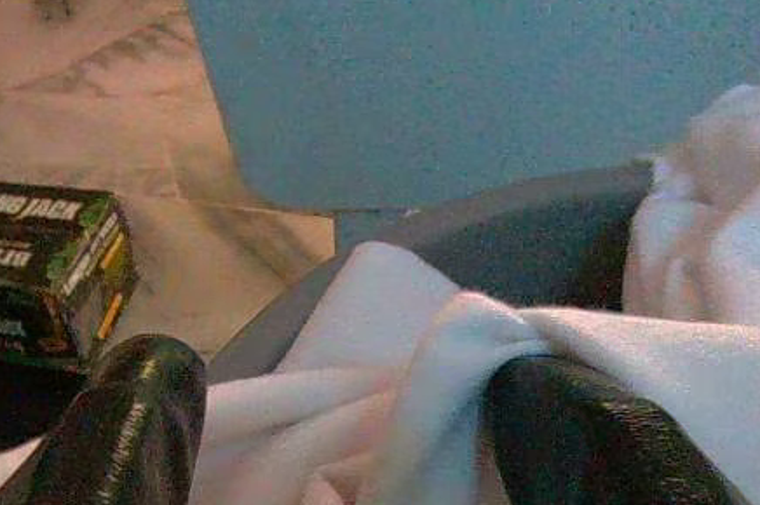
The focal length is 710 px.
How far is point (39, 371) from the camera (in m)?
0.93
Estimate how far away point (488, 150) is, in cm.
39.5
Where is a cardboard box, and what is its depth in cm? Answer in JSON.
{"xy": [23, 267], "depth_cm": 85.2}
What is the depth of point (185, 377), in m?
0.09
